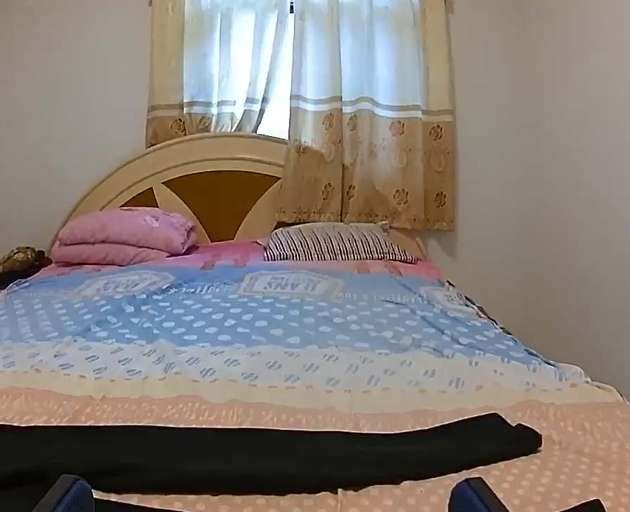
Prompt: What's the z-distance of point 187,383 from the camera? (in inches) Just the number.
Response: 26.1

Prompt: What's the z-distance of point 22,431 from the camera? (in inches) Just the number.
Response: 18.6

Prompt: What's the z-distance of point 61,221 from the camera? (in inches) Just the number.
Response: 80.3

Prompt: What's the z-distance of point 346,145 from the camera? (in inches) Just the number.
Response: 78.8

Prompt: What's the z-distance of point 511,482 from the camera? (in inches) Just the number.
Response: 15.1

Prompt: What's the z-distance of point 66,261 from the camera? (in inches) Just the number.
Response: 63.8

